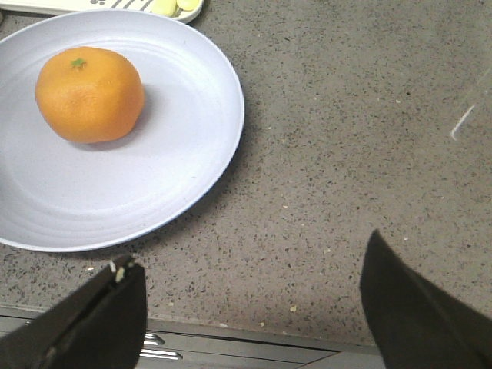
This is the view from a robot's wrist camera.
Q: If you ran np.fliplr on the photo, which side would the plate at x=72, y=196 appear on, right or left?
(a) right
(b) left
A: a
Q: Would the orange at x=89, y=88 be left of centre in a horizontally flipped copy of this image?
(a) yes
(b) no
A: b
